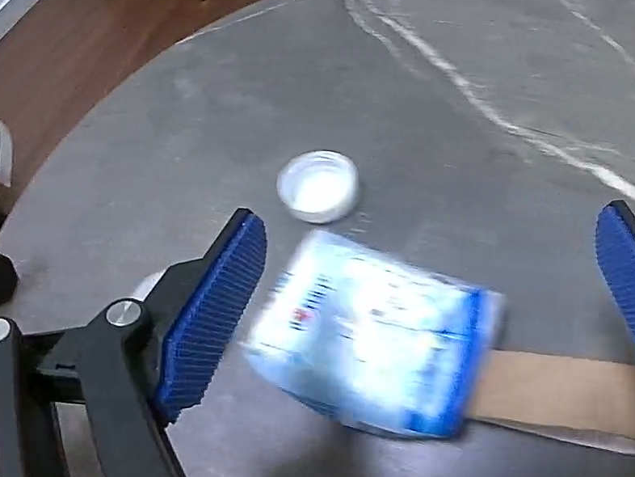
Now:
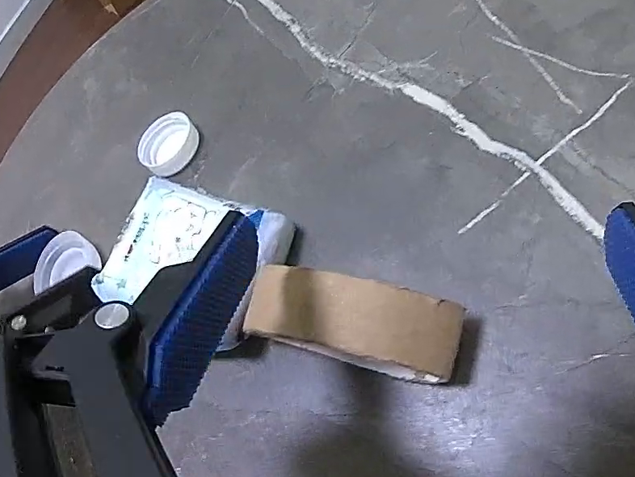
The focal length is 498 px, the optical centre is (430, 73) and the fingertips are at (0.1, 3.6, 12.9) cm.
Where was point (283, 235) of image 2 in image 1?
[499, 315]
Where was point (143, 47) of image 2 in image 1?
[260, 59]
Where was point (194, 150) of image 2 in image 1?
[356, 200]
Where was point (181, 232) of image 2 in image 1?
[380, 304]
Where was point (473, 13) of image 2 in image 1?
out of view
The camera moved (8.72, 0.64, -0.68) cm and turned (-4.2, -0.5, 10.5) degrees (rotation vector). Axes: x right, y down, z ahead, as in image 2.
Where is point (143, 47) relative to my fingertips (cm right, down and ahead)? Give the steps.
Match in image 1: (260, 59)
Lens distortion: too large to triangulate
Depth: about 28.4 cm
Right of the camera: about -18.6 cm
Down from the camera: about -1.7 cm
Offset = (right, down, depth) - fingertips = (-18.6, -1.7, 28.4) - (0.1, 3.6, 12.9) = (-18.7, -5.3, 15.5) cm
Would the fingertips close on that exact spot? no
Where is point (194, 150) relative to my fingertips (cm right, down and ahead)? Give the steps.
Match in image 1: (356, 200)
Lens distortion: too large to triangulate
Depth: about 20.5 cm
Right of the camera: about -10.7 cm
Down from the camera: about 3.5 cm
Offset = (right, down, depth) - fingertips = (-10.7, 3.5, 20.5) - (0.1, 3.6, 12.9) = (-10.8, -0.1, 7.6) cm
Would the fingertips close on that exact spot? no
